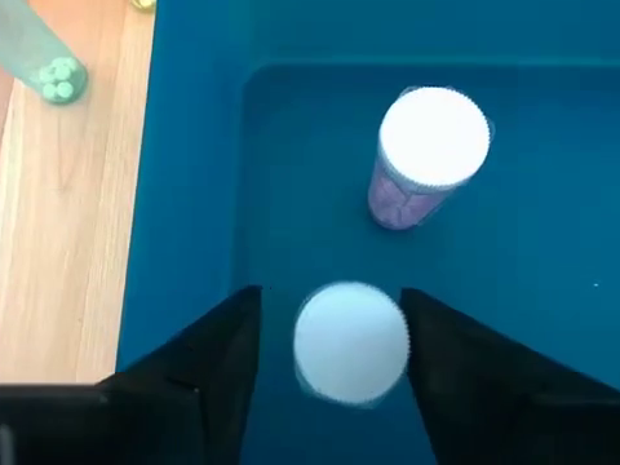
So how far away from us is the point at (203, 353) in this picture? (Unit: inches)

2.7 inches

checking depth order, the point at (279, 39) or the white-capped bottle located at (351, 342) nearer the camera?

the white-capped bottle located at (351, 342)

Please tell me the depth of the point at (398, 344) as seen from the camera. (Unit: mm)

95 millimetres

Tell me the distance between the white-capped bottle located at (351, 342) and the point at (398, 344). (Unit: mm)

10 millimetres

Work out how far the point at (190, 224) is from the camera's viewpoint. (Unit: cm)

12.5 centimetres

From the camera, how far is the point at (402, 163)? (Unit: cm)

10.4 centimetres

